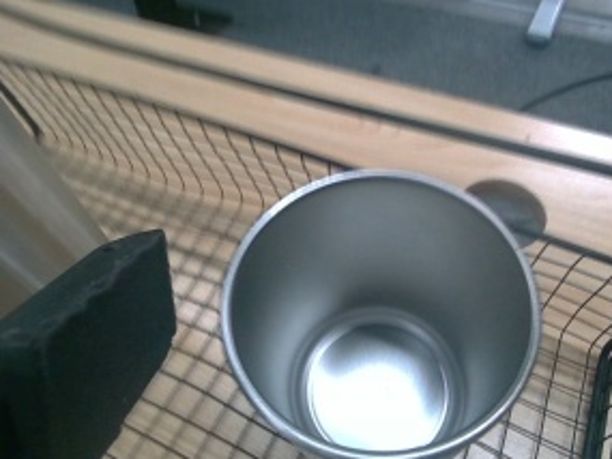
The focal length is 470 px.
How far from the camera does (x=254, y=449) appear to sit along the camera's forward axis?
0.205 metres

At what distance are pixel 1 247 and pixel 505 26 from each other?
157.9 centimetres

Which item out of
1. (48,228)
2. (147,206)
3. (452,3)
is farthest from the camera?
(452,3)

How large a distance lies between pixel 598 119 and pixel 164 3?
1.289 meters

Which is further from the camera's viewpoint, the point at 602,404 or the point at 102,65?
the point at 102,65

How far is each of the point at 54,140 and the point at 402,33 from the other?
52.50 inches

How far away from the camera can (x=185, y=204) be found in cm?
28.8

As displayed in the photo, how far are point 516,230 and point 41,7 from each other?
0.462 m

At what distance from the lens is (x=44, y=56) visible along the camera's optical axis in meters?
0.403

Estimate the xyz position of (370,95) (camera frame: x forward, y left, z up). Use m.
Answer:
(0.329, -0.047, 0.096)

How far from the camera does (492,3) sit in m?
1.481

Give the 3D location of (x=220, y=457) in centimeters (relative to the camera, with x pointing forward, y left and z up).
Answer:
(20.5, 3.6, -9.8)

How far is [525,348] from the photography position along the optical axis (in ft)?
0.328

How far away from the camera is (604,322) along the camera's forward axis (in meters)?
0.212

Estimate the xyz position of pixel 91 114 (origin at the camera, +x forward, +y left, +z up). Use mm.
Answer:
(346, 151, 82)

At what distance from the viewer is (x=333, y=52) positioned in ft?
4.700

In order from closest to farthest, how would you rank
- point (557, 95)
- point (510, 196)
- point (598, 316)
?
1. point (598, 316)
2. point (510, 196)
3. point (557, 95)

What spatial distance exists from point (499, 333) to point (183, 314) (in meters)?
0.171

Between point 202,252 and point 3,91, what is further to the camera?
point 3,91

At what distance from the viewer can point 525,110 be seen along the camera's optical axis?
1197 mm

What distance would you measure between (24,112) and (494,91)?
1.207 metres

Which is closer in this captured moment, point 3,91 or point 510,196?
point 510,196

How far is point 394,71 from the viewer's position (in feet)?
4.433
